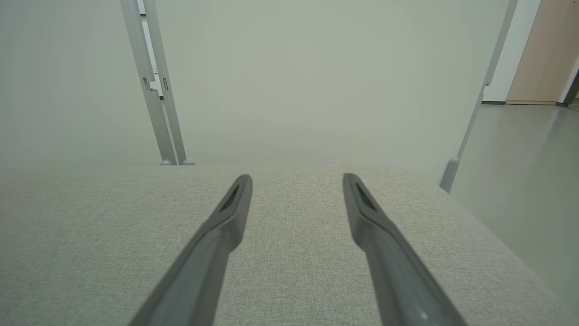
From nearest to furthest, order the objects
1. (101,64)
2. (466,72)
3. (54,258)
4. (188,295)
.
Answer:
(188,295) < (54,258) < (101,64) < (466,72)

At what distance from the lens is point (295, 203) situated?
34.7 centimetres

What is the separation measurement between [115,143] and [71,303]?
26.26 inches

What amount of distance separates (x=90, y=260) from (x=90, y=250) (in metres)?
0.017

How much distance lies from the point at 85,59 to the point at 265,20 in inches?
20.25

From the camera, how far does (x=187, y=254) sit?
0.067 m

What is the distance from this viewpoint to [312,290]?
0.734ft

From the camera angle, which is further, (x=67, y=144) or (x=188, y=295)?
(x=67, y=144)

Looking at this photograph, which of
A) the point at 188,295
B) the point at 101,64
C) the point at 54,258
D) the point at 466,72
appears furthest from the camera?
the point at 466,72

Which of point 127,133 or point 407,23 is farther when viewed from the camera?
point 127,133

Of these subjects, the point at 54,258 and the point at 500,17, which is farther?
the point at 500,17

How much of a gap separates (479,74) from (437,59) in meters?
0.159

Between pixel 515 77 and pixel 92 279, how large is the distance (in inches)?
175.08

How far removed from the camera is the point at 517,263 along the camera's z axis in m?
0.273

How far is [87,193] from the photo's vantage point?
0.353 meters

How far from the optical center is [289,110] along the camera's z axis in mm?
715

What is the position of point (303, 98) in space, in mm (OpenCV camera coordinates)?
(42, -197, 700)

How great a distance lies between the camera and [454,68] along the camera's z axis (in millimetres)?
687

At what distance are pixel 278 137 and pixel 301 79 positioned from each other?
0.194 metres

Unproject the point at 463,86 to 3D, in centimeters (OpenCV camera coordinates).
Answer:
(55.1, -24.2, 71.3)

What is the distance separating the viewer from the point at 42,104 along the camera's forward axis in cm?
65.6

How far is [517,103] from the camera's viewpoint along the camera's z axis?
10.368ft

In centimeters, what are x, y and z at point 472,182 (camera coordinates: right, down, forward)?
(109.1, 11.8, 135.5)
